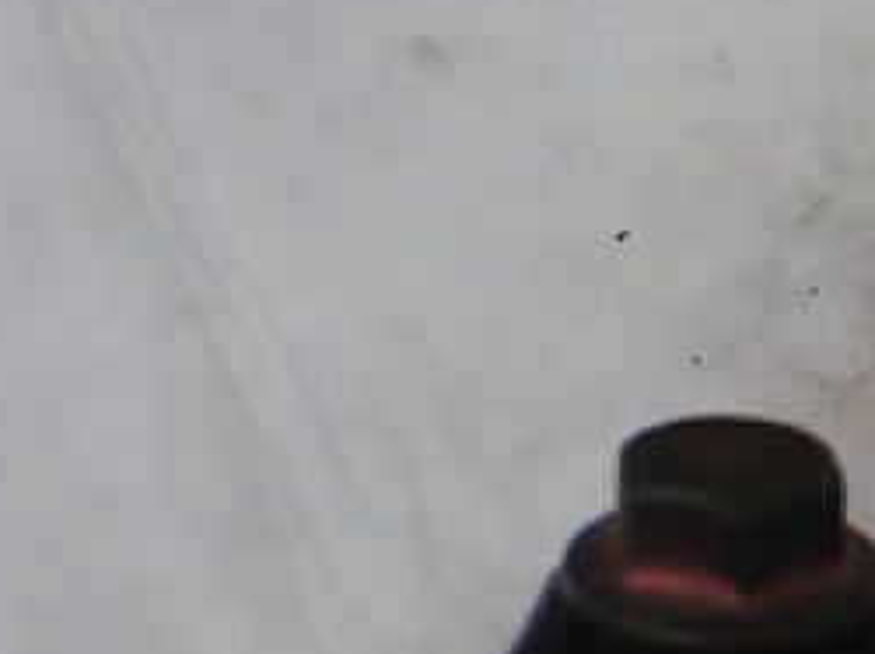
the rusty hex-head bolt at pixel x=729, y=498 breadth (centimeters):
1.3
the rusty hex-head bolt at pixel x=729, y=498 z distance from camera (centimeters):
10.0
